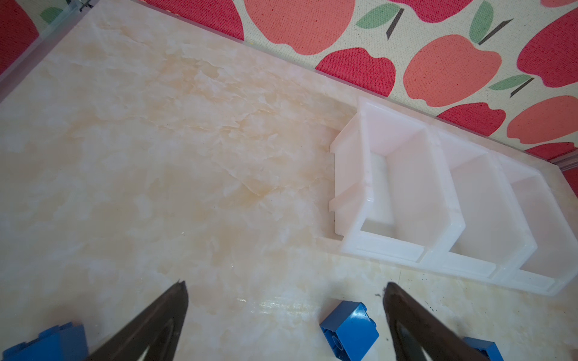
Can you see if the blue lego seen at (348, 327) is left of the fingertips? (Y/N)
N
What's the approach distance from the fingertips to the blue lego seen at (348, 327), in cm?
4.8 cm
